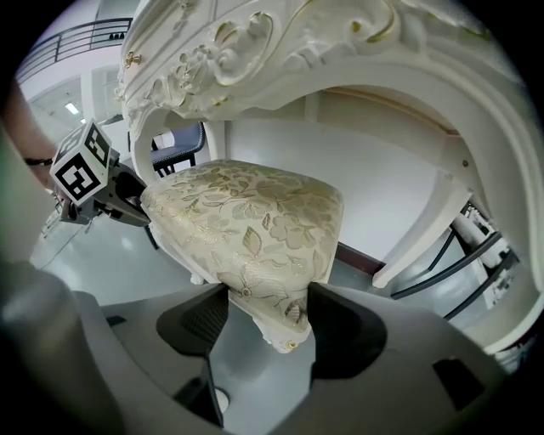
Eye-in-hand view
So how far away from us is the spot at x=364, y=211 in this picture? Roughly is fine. ~34 cm.
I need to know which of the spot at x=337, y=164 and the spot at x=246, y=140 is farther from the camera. The spot at x=246, y=140.
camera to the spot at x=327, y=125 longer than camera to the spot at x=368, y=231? No.
